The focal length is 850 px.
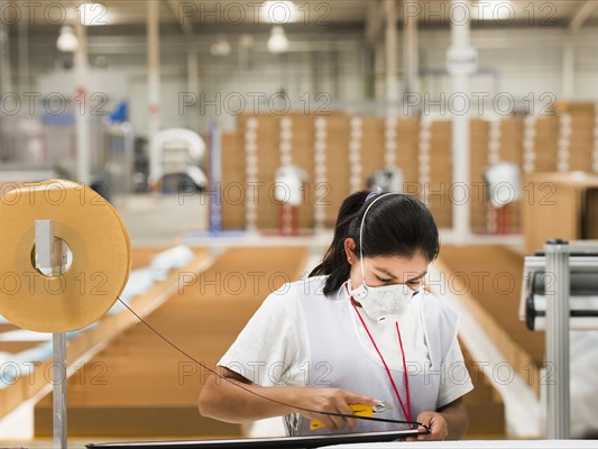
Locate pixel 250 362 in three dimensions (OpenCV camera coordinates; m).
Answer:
(-0.10, 0.27, 1.69)

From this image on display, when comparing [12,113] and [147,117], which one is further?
[147,117]

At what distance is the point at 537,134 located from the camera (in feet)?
39.7

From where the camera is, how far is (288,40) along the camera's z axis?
22077 millimetres

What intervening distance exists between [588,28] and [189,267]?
1761 centimetres

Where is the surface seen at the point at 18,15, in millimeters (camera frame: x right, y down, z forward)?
(-4645, -3465, 13958)

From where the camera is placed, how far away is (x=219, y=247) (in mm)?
9294

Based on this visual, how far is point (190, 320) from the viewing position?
13.8 ft

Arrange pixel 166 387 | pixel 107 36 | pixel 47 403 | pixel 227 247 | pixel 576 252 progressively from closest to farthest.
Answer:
1. pixel 576 252
2. pixel 47 403
3. pixel 166 387
4. pixel 227 247
5. pixel 107 36

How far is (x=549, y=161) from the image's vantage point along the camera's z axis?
1216 centimetres

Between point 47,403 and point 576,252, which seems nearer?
point 576,252

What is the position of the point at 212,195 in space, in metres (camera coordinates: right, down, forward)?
(-1.16, -0.38, 11.35)

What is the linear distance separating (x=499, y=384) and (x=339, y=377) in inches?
96.5

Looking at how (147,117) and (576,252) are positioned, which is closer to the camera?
(576,252)

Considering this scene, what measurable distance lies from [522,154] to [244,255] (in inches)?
255

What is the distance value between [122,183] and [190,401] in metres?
14.9

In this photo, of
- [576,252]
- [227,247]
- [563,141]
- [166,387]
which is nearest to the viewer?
[576,252]

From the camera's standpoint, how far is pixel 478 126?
474 inches

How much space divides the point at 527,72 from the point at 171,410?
70.2 ft

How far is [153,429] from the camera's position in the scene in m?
3.10

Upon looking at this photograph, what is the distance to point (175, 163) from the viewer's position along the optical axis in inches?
414

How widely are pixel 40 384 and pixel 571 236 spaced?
3.35m

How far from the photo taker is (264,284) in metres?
4.00
